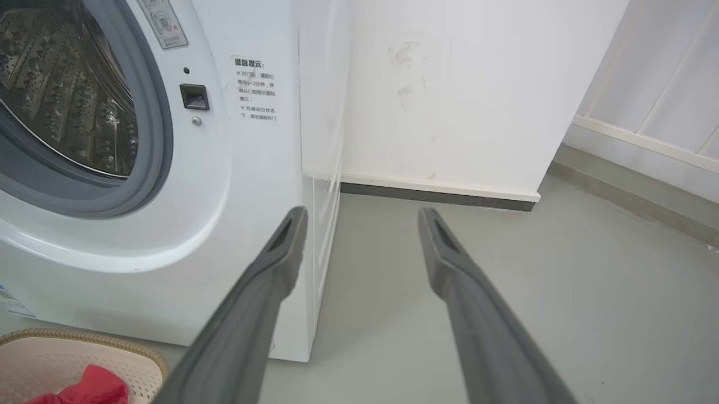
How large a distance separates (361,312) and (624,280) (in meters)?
0.737

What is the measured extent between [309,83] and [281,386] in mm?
502

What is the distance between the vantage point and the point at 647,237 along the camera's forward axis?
2.953ft

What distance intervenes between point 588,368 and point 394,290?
1.370ft

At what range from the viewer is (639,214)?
1.020 metres

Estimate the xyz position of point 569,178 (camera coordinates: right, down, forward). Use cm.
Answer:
(92.2, -8.8, 119.6)

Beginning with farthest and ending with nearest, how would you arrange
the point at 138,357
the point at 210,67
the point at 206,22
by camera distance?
the point at 138,357, the point at 210,67, the point at 206,22

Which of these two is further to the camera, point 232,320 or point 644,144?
point 644,144

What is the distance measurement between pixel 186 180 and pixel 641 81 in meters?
1.613

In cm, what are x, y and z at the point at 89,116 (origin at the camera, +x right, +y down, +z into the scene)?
(-56.6, -17.3, 56.0)

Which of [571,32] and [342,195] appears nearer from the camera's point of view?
[571,32]

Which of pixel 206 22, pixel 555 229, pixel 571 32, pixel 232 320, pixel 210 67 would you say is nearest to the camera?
pixel 232 320

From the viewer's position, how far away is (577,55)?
28.36 inches

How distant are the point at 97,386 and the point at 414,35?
960 mm

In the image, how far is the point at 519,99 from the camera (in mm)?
792

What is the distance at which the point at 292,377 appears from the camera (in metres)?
0.496

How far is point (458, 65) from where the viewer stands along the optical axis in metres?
0.757

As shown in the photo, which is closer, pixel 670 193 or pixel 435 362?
pixel 435 362

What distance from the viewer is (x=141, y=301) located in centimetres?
41.6

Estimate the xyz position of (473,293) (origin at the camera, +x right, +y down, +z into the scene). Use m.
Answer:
(0.031, 0.025, 0.074)

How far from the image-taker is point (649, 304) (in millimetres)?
672

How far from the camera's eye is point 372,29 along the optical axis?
0.727m

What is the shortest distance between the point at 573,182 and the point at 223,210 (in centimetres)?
140.0
